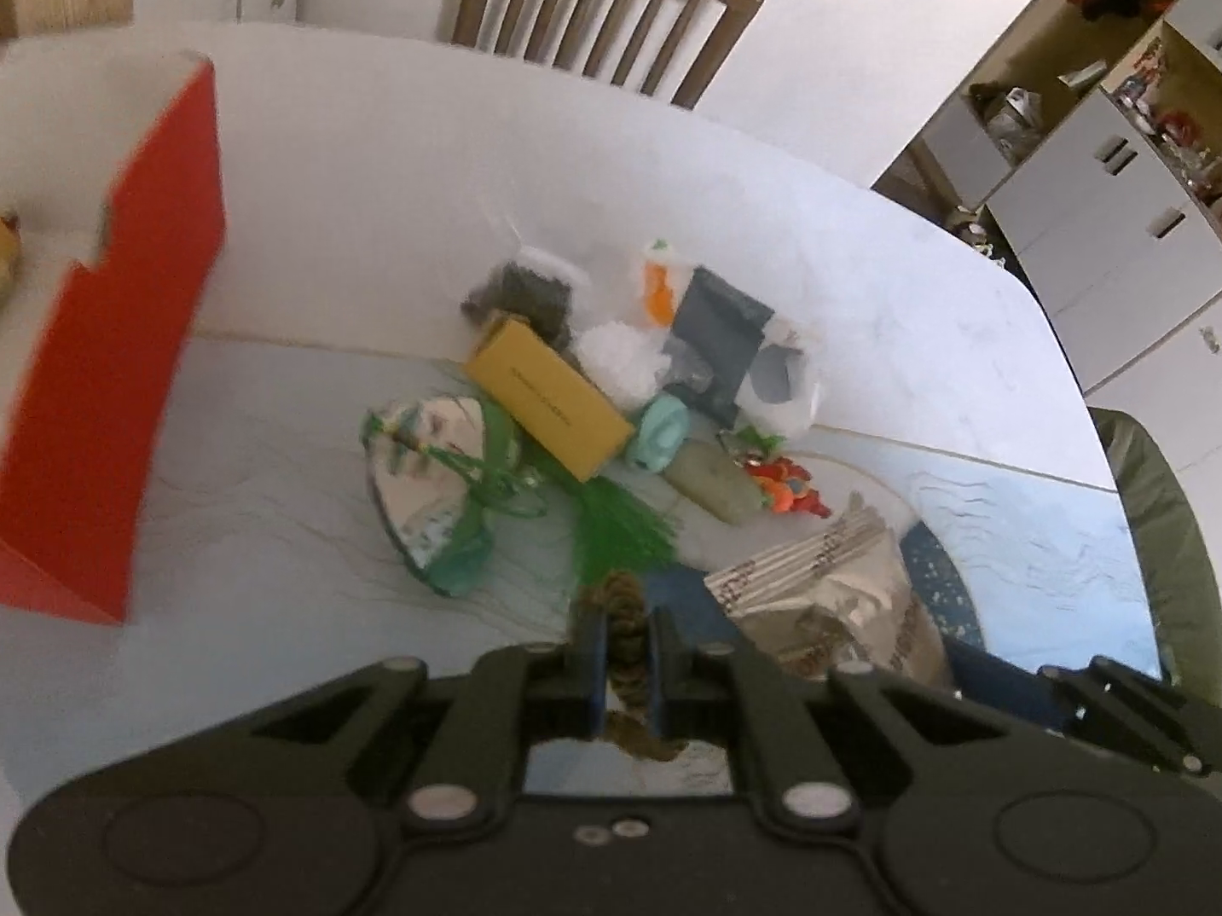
the yellow box located at <516, 368>-the red box located at <132, 318> closer to camera: the red box
the yellow box located at <516, 368> grip opening: 1.2 in
measured distance the red box located at <132, 318> to the yellow box located at <516, 368>: 6.1 in
